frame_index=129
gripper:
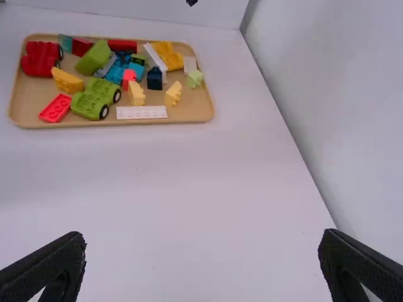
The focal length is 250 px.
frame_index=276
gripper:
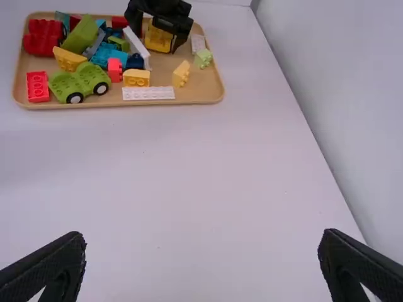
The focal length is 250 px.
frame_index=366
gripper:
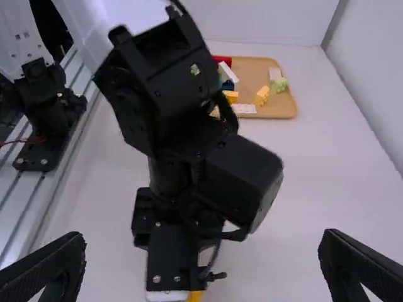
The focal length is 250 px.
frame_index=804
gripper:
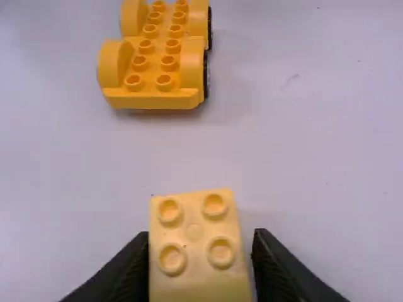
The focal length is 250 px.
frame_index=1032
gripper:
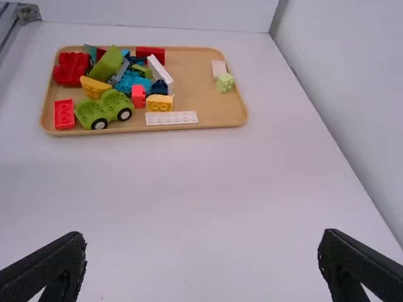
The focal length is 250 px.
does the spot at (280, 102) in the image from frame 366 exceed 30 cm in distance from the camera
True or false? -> true
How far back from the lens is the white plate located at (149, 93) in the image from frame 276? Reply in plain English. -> Around 46.4 cm.
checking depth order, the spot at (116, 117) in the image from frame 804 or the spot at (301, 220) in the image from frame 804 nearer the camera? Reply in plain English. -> I'd say the spot at (301, 220) in the image from frame 804.
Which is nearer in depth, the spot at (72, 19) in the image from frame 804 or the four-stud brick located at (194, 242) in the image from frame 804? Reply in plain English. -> Going with the four-stud brick located at (194, 242) in the image from frame 804.
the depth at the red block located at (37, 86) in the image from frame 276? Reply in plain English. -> 42.1 cm, roughly.
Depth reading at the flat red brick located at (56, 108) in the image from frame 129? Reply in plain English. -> That's 43.6 cm.
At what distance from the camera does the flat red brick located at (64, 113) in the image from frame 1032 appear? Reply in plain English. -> 43.2 cm from the camera.
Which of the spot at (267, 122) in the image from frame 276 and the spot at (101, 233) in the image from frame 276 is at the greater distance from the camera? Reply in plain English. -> The spot at (267, 122) in the image from frame 276, I'd say.
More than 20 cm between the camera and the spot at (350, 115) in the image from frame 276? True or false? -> true
